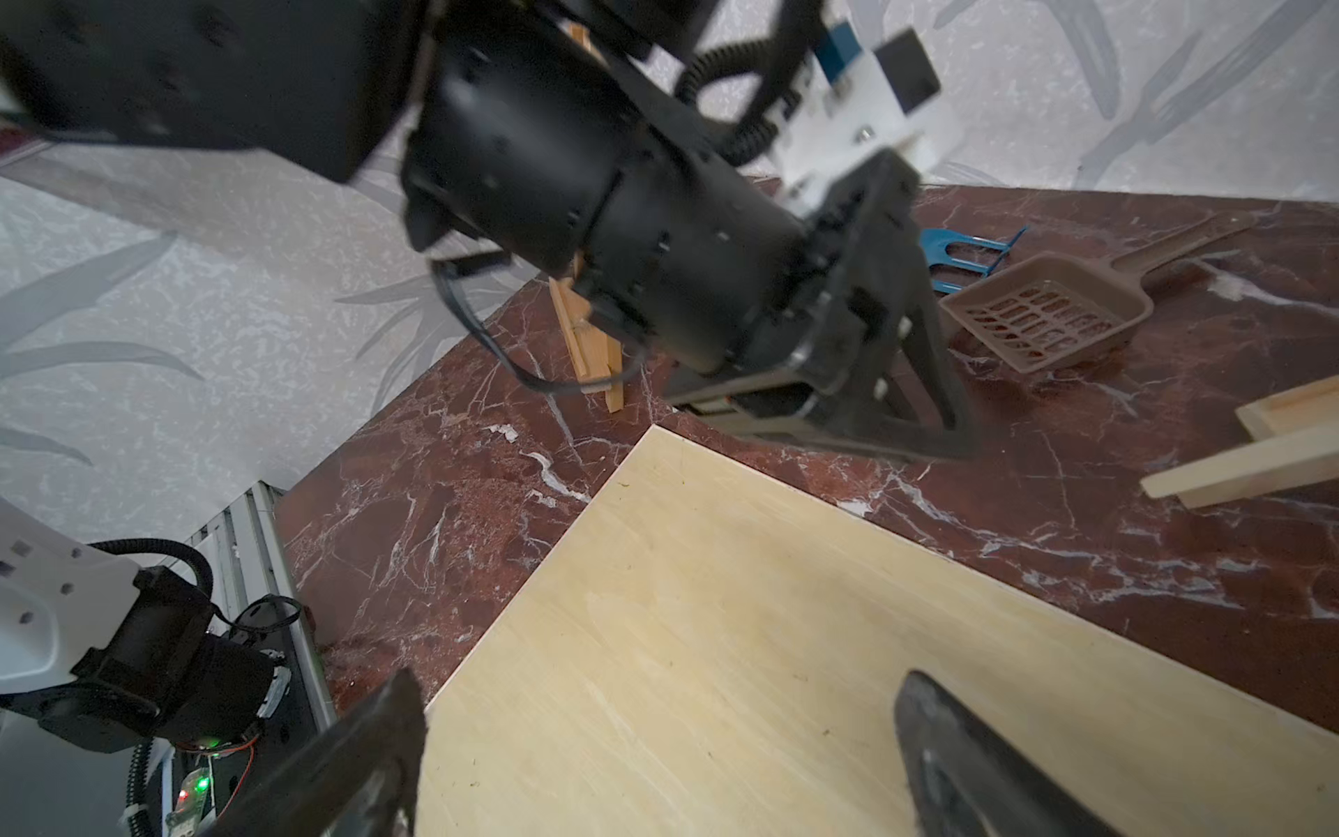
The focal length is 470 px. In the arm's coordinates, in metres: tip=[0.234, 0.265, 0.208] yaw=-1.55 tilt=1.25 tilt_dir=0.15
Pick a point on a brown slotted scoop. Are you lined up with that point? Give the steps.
Brown slotted scoop: pixel (1062, 306)
Where the gripper would land, going straight down: (793, 817)
Error right in the image: about 0.249 m
Error up in the image: about 0.273 m
Image right, in the arm's axes = (cos(yaw), sin(yaw)) = (cos(-1.55), sin(-1.55)) = (0.021, -1.000)
Image up, in the arm's axes = (-sin(yaw), cos(yaw)) = (1.000, 0.021)
Move = error right * image right + error up * image up = 0.249 * (0.021, -1.000) + 0.273 * (1.000, 0.021) = (0.278, -0.243) m
New position = tip + move = (0.234, 0.265) + (0.278, -0.243) = (0.512, 0.022) m
Distance to move = sqrt(0.278^2 + (-0.243)^2) = 0.369 m
Lined up (within 0.02 m)? 0.369 >= 0.02, so no
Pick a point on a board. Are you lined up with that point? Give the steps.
Board: pixel (671, 692)
Where the gripper would land, going straight down: (793, 817)
Error right in the image: about -0.060 m
Error up in the image: about 0.055 m
Image right, in the arm's axes = (cos(yaw), sin(yaw)) = (cos(-1.55), sin(-1.55)) = (0.021, -1.000)
Image up, in the arm's axes = (-sin(yaw), cos(yaw)) = (1.000, 0.021)
Move = error right * image right + error up * image up = -0.060 * (0.021, -1.000) + 0.055 * (1.000, 0.021) = (0.054, 0.061) m
New position = tip + move = (0.234, 0.265) + (0.054, 0.061) = (0.288, 0.326) m
Distance to move = sqrt(0.054^2 + 0.061^2) = 0.081 m
Lined up (within 0.02 m)? 0.081 >= 0.02, so no
